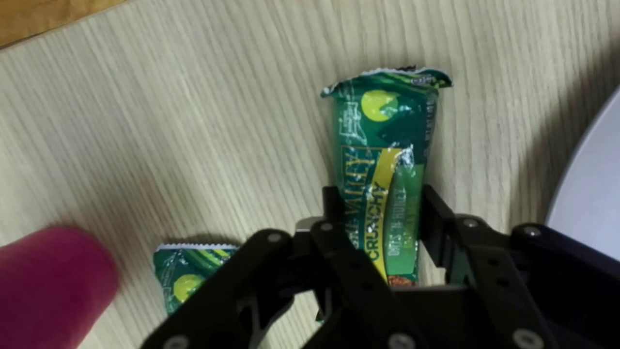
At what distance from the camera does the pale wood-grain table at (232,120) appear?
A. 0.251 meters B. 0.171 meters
B. 0.171 meters
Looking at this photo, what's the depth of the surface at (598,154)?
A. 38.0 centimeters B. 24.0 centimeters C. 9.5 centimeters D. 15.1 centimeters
D. 15.1 centimeters
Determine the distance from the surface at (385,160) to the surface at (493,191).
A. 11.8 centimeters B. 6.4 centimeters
B. 6.4 centimeters
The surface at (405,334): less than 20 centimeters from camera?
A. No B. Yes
B. Yes
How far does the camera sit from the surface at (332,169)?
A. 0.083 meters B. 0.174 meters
B. 0.174 meters
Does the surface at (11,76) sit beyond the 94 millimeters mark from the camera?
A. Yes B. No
A. Yes
